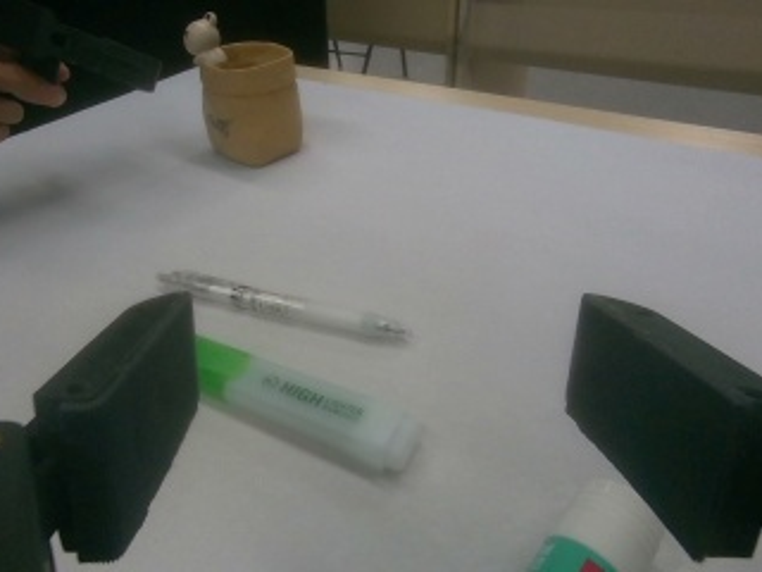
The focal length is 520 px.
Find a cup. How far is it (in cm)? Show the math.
Position in the image: (253, 101)
Opposite edges: (247, 41), (255, 165)
Size in the image = √((255 − 247)² + (165 − 41)²) = 124 px
True size ≈ 9.8 cm
Depth = focal length × true size / size in the image = 520 × 9.8 / 124 = 41.1 cm
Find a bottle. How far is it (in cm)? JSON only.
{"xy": [601, 537], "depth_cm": 14.5}
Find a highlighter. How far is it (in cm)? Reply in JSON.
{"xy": [308, 406], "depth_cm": 20.7}
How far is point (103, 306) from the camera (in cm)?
29.0
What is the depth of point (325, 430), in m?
0.202
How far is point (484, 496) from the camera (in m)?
0.185
